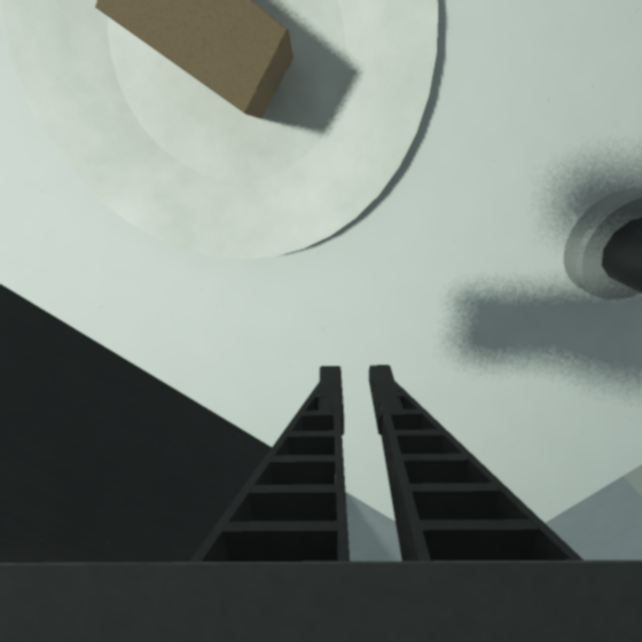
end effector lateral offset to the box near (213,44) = Left by 2.6 inches
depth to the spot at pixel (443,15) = 9.7 inches
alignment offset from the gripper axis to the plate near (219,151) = Left by 3.5 inches / up by 3.1 inches
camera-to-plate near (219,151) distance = 10.8 inches
